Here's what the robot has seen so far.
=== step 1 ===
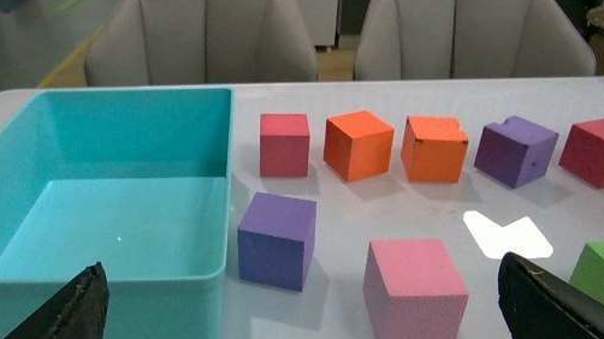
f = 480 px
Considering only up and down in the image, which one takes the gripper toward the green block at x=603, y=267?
down
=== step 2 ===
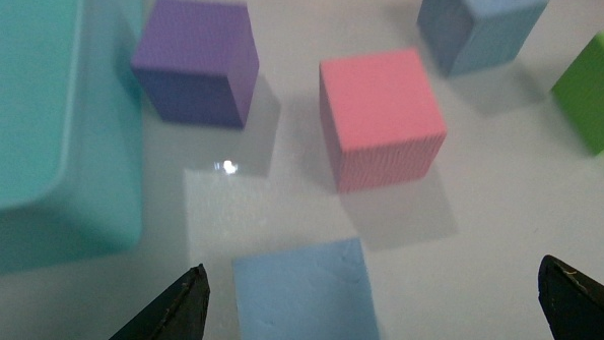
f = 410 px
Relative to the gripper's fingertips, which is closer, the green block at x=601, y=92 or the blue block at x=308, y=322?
the blue block
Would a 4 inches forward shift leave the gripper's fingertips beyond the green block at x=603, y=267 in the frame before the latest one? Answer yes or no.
no
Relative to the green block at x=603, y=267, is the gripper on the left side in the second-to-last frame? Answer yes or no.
yes
